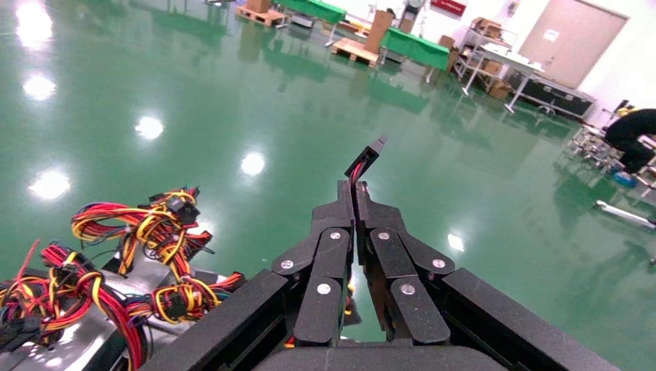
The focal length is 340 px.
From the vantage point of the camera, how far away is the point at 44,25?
8.554 feet

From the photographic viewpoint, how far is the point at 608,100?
504.3cm

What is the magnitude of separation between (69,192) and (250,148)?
978 mm

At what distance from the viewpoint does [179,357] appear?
71 mm

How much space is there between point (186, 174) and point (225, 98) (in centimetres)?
100.5

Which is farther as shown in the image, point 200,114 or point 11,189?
point 200,114

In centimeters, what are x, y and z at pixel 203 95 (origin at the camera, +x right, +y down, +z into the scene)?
(-94.8, -70.5, 252.6)

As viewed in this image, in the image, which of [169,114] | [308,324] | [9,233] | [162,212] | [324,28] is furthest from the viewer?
[324,28]

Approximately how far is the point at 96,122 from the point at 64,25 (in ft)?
4.907

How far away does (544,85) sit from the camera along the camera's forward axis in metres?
5.102

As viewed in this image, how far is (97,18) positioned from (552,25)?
5.859 m

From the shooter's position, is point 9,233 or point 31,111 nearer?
point 9,233

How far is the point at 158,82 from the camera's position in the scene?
2475 millimetres

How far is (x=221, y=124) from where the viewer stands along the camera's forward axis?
227.9 cm

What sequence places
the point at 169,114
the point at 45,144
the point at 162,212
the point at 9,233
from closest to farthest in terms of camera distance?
the point at 162,212 → the point at 9,233 → the point at 45,144 → the point at 169,114

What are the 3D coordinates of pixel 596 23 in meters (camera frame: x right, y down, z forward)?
(3.919, -2.437, 4.911)

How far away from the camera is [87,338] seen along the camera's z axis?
12.05 inches

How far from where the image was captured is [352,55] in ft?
14.051

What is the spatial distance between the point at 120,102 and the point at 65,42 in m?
0.937

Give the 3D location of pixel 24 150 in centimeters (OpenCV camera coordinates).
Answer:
(-144.9, -18.5, 158.5)

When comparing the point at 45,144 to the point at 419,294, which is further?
the point at 45,144

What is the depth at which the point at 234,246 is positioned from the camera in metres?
1.509

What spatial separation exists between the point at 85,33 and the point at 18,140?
5.240ft
